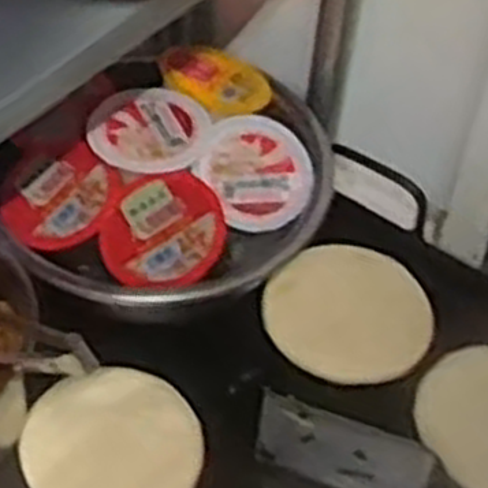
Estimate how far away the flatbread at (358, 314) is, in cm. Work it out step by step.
Edge pixels: (260, 314), (434, 314)
Physical span ≈ 13.4 cm
Span in the image = 434 - 260 = 174 px
Focal length ≈ 1080 px
Distance from the camera = focal length · physical span / span in the image = 1080 · 13.4 / 174 = 83.2 cm
